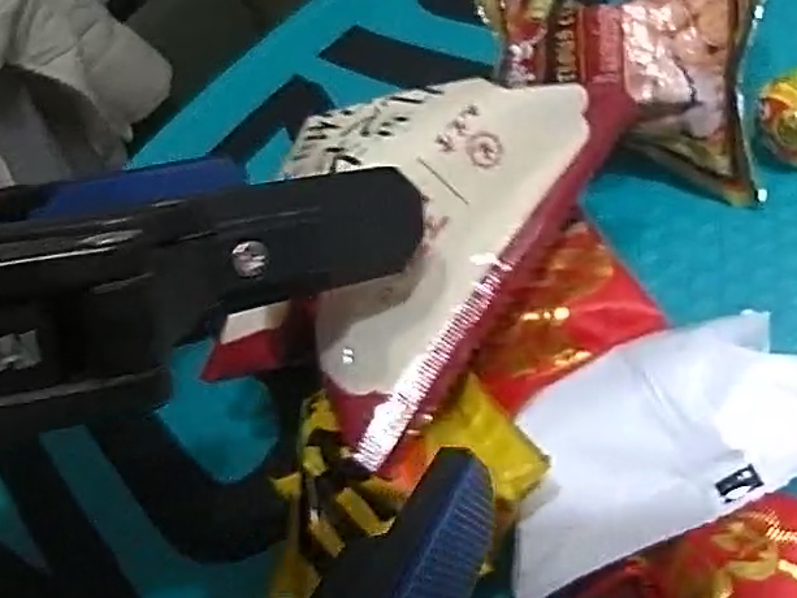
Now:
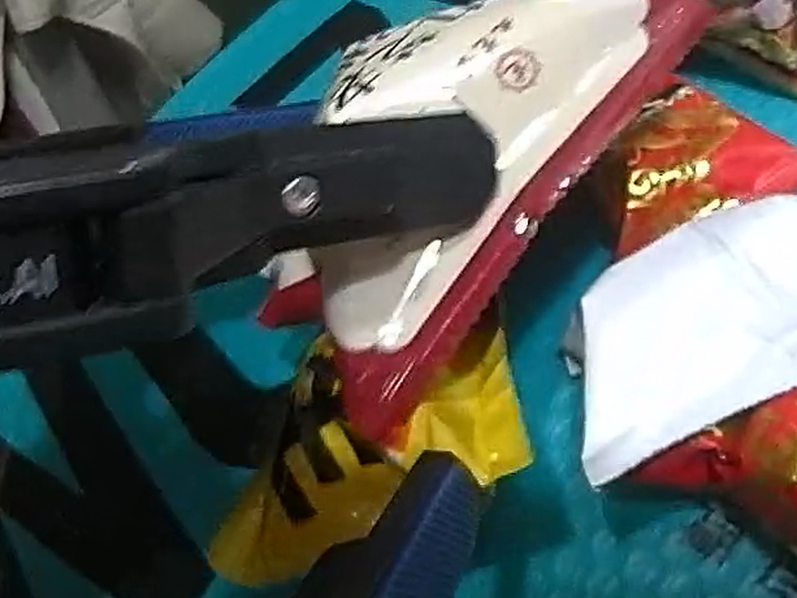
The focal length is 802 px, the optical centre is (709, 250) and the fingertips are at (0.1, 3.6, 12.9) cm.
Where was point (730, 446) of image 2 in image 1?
[652, 574]
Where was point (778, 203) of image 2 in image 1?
[696, 337]
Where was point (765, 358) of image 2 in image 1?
[681, 493]
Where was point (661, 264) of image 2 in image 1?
[590, 391]
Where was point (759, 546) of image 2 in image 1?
out of view
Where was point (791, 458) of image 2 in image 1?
[706, 590]
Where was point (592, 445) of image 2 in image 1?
[528, 559]
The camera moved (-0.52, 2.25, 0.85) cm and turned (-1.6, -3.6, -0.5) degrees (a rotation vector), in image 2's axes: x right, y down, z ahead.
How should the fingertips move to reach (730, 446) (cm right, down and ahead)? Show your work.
Match in image 1: (652, 574)
Lens distortion: too large to triangulate
Estimated depth ≈ 13.1 cm
Right of the camera = (x - centre x) × depth / focal length = (730 - 709) × 13.1 / 802 = 0.3 cm
Down from the camera = (y - centre y) × depth / focal length = (446 - 250) × 13.1 / 802 = 3.2 cm
From the fingertips = (right, down, depth) - fingertips = (0.3, 3.2, 13.1) - (0.1, 3.6, 12.9) = (0.2, -0.4, 0.2) cm
Is that point where the fingertips would close? yes
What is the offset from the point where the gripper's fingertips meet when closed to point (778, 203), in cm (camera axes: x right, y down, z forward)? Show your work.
Match in image 1: (696, 337)
Lens distortion: small
Without the rotation = (696, 337) rotated by (1.6, 3.6, 0.5) degrees = (746, 315)
Disparity in y = 315 - 203 = 112 px
Pixels from centre = 315 - 250 = 65 px
Depth = (focal length × move down - pixels from centre × move ahead) / disparity = (802 × 2.25 - 65 × 0.85) / 112 = (1804.5 - 55.25) / 112 = 1749.25 / 112 = 15.6 cm
Right of the camera = (x - centre x) × depth / focal length = (778 - 709) × 15.6 / 802 = 1.3 cm
Down from the camera = (y - centre y) × depth / focal length = (203 - 250) × 15.6 / 802 = -0.9 cm
From the fingertips = (right, down, depth) - fingertips = (1.3, -0.9, 15.6) - (0.1, 3.6, 12.9) = (1.2, -4.5, 2.7) cm
Is that point where the fingertips would close? no
